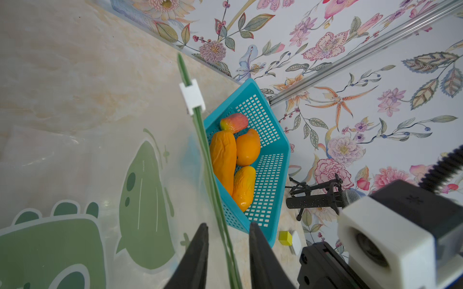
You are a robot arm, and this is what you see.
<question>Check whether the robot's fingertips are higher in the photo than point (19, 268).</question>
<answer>yes</answer>
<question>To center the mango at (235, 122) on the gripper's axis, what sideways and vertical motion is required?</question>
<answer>right by 1.7 centimetres; down by 7.4 centimetres</answer>
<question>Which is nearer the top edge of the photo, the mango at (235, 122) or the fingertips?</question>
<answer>the mango at (235, 122)</answer>
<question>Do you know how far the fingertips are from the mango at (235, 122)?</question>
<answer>~37.1 centimetres</answer>
